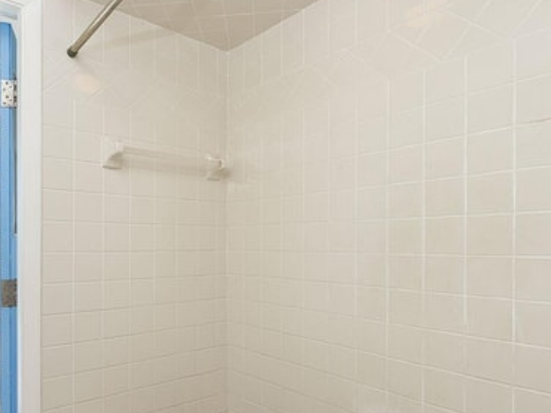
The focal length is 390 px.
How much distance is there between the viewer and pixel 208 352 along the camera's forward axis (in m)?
1.75

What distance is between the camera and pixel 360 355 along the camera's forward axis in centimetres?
139

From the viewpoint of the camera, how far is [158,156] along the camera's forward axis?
5.38 feet

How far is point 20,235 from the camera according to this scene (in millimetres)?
1225

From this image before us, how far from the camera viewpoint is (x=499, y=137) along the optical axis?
3.87 ft

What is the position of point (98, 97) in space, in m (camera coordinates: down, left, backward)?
(-0.42, 0.69, -1.48)

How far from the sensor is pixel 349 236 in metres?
1.45

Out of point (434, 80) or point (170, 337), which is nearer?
point (434, 80)

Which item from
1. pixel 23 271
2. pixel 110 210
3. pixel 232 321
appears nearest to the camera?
pixel 23 271

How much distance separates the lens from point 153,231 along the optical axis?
1.60 m

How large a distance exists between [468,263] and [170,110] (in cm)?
126

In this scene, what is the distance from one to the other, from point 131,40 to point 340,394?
5.22 feet

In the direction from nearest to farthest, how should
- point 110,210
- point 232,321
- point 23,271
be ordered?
point 23,271, point 110,210, point 232,321

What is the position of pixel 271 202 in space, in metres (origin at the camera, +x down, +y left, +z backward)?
(-0.01, 0.03, -1.72)

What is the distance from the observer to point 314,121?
1599 millimetres

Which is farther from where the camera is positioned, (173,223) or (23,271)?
(173,223)

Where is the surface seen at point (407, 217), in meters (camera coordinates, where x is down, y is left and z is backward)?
(0.04, -0.40, -1.32)

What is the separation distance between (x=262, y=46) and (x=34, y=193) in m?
1.15

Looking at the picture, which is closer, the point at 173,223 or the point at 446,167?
the point at 446,167

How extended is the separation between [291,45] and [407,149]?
0.69m

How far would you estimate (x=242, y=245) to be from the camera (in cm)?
181

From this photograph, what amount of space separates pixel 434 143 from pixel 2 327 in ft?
5.13

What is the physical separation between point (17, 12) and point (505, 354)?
6.04 ft
